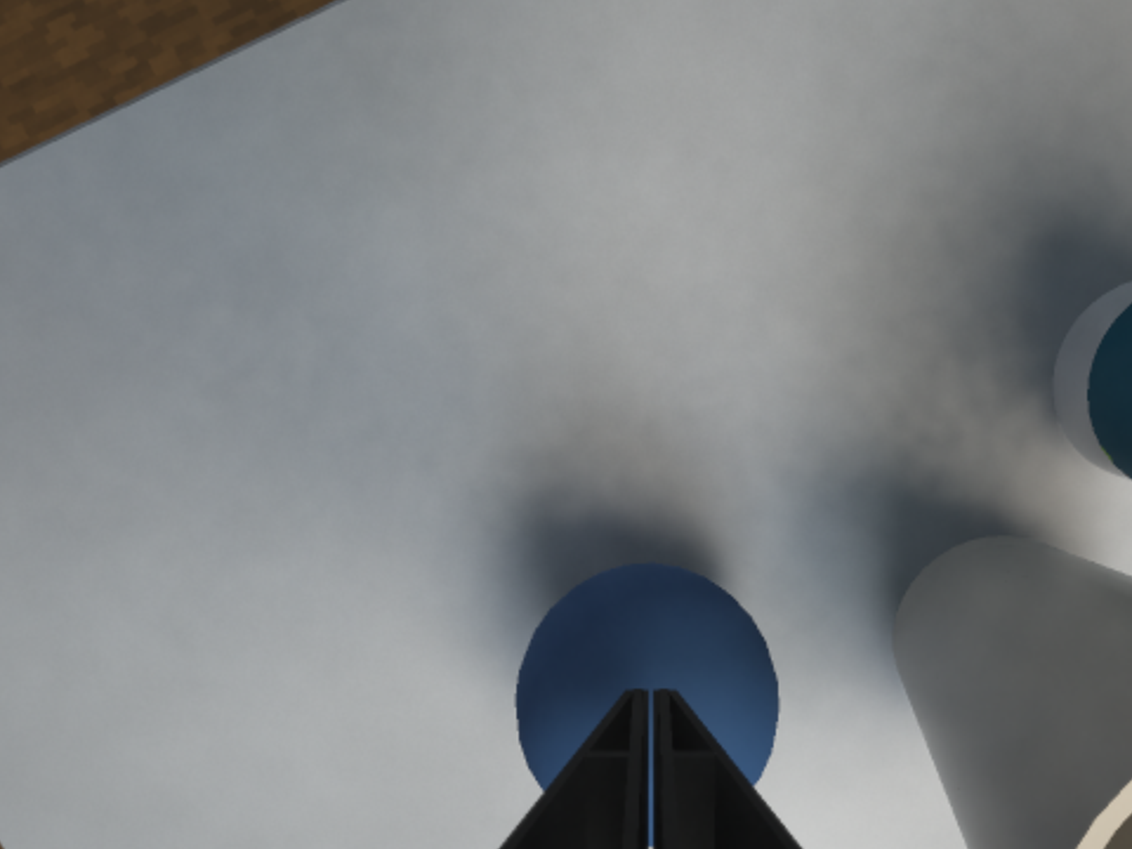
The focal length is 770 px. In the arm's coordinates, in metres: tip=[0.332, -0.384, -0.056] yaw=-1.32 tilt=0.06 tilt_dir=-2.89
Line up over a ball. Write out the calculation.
Ball: pixel (647, 649)
Where the gripper would land: (651, 687)
Error right in the image ≈ -0.001 m
Error up in the image ≈ 0.005 m
Image right, in the arm's axes = (cos(yaw), sin(yaw)) = (cos(-1.32), sin(-1.32)) = (0.248, -0.969)
Image up, in the arm's axes = (-sin(yaw), cos(yaw)) = (0.969, 0.248)
Move = error right × image right + error up × image up = -0.001 × (0.248, -0.969) + 0.005 × (0.969, 0.248) = (0.005, 0.002) m
New position = tip + move = (0.332, -0.384) + (0.005, 0.002) = (0.337, -0.382) m
Length of the move = √(0.005² + 0.002²) = 0.005 m
Lined up before the move (within 0.02 m)? 0.005 < 0.02, so yes
